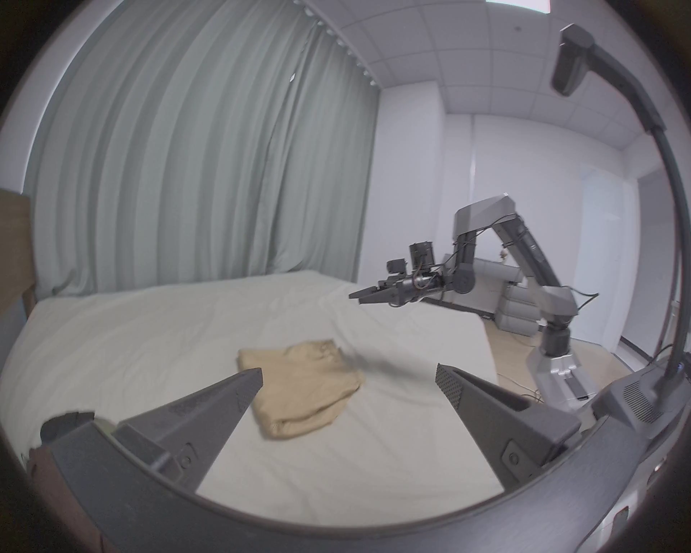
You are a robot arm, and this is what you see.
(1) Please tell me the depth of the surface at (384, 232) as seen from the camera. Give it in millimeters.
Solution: Its depth is about 2181 millimeters.
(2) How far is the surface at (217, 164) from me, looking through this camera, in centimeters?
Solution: I'd estimate 85.8 centimeters.
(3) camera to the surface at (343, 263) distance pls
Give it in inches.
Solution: The camera is 84.2 inches from the surface at (343, 263).
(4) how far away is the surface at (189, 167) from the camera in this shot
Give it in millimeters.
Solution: About 740 millimeters from the camera.
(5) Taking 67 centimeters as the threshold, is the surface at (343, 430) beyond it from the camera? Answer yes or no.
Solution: no
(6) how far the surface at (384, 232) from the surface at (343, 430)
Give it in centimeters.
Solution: 211.7 centimeters
